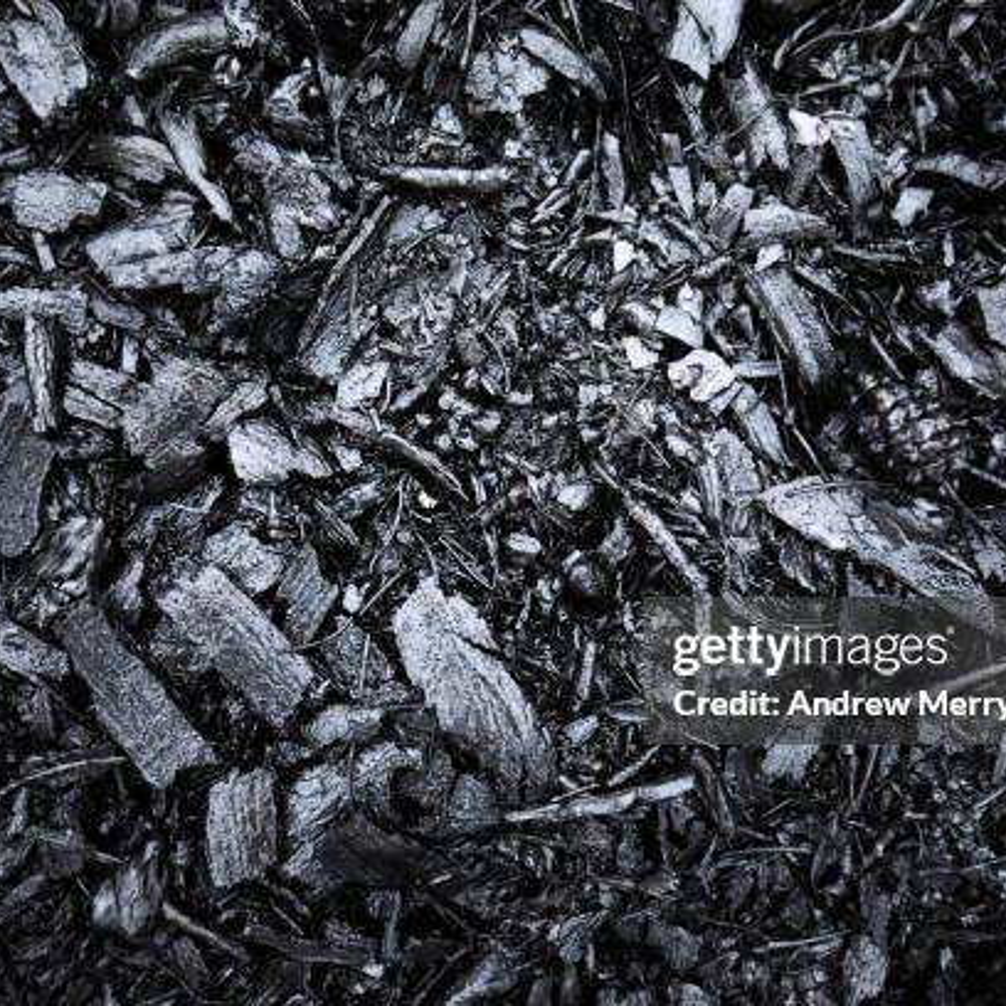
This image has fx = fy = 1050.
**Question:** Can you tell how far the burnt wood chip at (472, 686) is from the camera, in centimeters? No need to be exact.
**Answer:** Roughly 28 cm

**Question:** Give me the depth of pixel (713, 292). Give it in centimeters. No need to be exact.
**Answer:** Roughly 30 cm

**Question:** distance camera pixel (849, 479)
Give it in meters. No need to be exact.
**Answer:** Roughly 0.29 m

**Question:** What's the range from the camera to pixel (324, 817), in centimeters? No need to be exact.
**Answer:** Roughly 28 cm

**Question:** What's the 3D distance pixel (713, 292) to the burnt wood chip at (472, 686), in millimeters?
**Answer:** Roughly 128 mm

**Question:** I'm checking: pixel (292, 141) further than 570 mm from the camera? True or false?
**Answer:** False

